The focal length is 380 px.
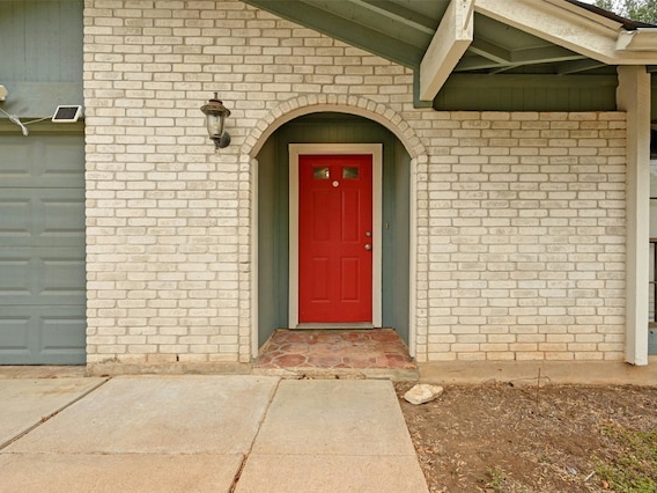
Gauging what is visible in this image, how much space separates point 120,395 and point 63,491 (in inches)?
41.5

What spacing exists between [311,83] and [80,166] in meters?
2.17

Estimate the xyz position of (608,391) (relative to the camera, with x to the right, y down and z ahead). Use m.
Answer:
(2.30, 1.19, 3.04)

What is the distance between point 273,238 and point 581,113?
318 centimetres

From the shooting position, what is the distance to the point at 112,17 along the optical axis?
323 centimetres

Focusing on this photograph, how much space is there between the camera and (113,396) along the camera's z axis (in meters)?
2.88

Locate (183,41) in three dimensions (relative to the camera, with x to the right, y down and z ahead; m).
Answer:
(-1.23, -1.75, 3.24)

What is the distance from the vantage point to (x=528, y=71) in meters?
3.25

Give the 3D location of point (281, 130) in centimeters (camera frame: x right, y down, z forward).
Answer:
(-54, -134, 435)

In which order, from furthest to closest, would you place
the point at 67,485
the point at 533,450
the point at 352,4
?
the point at 352,4
the point at 533,450
the point at 67,485

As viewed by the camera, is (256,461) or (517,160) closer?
(256,461)

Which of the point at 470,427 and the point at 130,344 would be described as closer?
the point at 470,427

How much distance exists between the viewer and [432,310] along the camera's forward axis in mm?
3235

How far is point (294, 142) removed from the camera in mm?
4369

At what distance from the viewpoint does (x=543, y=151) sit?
3212mm

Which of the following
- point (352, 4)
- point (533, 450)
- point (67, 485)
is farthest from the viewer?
point (352, 4)

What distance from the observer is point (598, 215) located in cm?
319

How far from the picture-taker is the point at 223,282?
3.25 m

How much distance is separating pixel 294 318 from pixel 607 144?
11.5 feet

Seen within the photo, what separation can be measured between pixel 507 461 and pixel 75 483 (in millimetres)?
2326

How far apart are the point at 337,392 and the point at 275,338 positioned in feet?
4.30

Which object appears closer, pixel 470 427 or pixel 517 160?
pixel 470 427

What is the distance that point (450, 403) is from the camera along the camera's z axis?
2.88 meters
